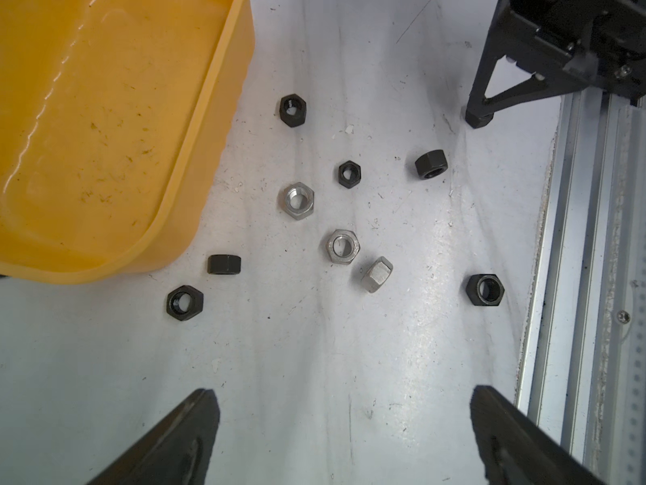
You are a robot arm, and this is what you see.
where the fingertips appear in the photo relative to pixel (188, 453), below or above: Above
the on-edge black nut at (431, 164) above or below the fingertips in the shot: Above
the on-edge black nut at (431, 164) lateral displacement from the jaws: Right: 8 cm
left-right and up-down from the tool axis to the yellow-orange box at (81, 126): Left: 19 cm / up: 7 cm
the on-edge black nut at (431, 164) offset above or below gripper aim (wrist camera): Up: 4 cm
